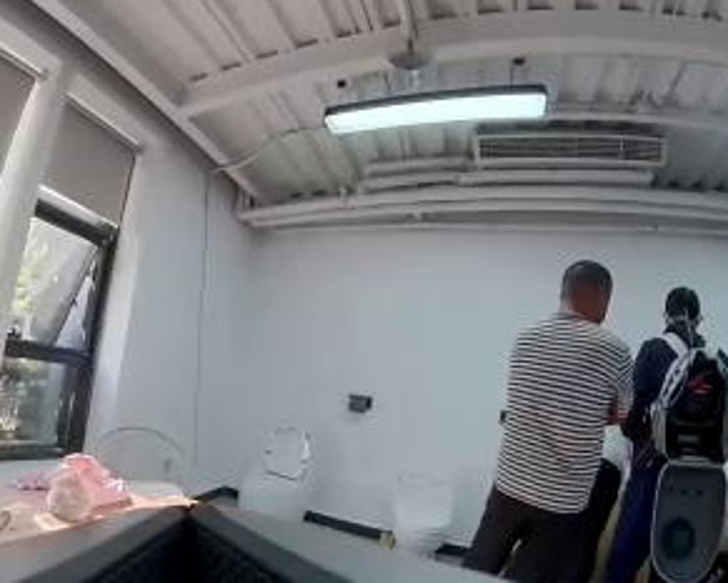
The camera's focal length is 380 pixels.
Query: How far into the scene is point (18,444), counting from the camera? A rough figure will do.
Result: 141 cm
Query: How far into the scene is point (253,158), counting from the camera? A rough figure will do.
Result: 298 cm
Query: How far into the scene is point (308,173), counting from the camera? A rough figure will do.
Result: 338 cm
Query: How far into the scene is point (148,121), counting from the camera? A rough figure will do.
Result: 208 cm
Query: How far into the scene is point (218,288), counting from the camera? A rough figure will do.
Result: 294 cm
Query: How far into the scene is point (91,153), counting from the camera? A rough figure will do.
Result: 182 cm
